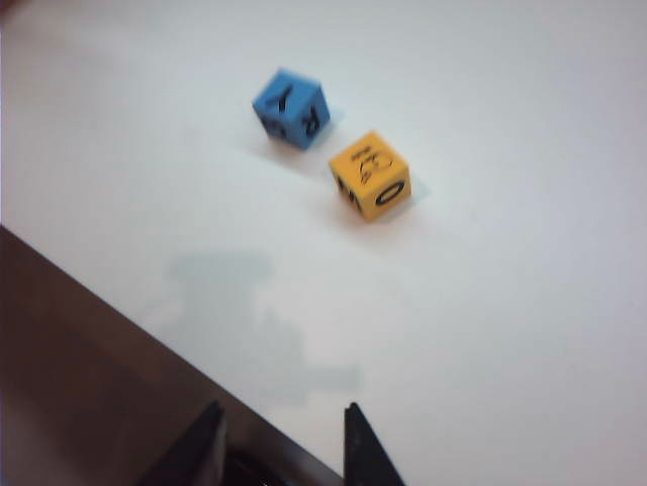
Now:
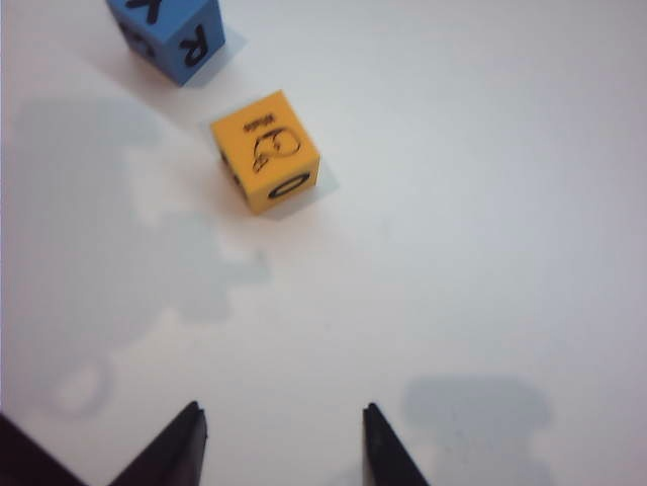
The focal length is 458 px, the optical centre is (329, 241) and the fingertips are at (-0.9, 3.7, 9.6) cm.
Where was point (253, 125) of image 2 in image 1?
[357, 154]
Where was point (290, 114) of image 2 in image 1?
[382, 143]
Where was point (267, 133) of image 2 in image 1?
[368, 157]
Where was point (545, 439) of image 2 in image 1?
out of view
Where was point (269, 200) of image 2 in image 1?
[377, 207]
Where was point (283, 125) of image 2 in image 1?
[378, 149]
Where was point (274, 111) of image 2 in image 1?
[370, 143]
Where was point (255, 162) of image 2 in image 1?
[362, 177]
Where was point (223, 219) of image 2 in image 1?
[345, 230]
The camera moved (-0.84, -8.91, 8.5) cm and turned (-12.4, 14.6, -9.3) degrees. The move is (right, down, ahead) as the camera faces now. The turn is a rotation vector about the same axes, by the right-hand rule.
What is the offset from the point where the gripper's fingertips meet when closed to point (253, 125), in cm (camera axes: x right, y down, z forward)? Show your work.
Same point in image 1: (357, 154)
Lens distortion: small
With the camera's turn undone = (357, 154) rotated by (12.4, -14.6, 9.3) degrees = (261, 39)
Parallax in y = 39 - 125 = -86 px
Pixels from centre = 39 - 241 = -202 px
Depth = (focal length * move down - pixels from centre * move ahead) / parallax = (458 * (-8.91) - (-202) * 8.5) / (-86) = (-4080.78 - (-1717)) / (-86) = -2363.78 / (-86) = 27.5 cm
Right of the camera = (x - centre x) * depth / focal length = (253 - 329) * 27.5 / 458 = -4.6 cm
Down from the camera = (y - centre y) * depth / focal length = (125 - 241) * 27.5 / 458 = -7.0 cm
Offset = (right, down, depth) - fingertips = (-4.6, -7.0, 27.5) - (-0.9, 3.7, 9.6) = (-3.7, -10.7, 17.9) cm
Is that point where the fingertips would close? no
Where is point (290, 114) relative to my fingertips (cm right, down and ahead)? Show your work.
Same point in image 1: (382, 143)
Lens distortion: small
With the camera's turn undone = (382, 143) rotated by (12.4, -14.6, 9.3) degrees = (289, 34)
Parallax in y = 34 - 114 = -80 px
Pixels from centre = 34 - 241 = -207 px
Depth = (focal length * move down - pixels from centre * move ahead) / parallax = (458 * (-8.91) - (-207) * 8.5) / (-80) = (-4080.78 - (-1759.5)) / (-80) = -2321.28 / (-80) = 29.0 cm
Right of the camera = (x - centre x) * depth / focal length = (290 - 329) * 29.0 / 458 = -2.5 cm
Down from the camera = (y - centre y) * depth / focal length = (114 - 241) * 29.0 / 458 = -8.0 cm
Offset = (right, down, depth) - fingertips = (-2.5, -8.0, 29.0) - (-0.9, 3.7, 9.6) = (-1.6, -11.7, 19.4) cm
Is that point where the fingertips would close? no
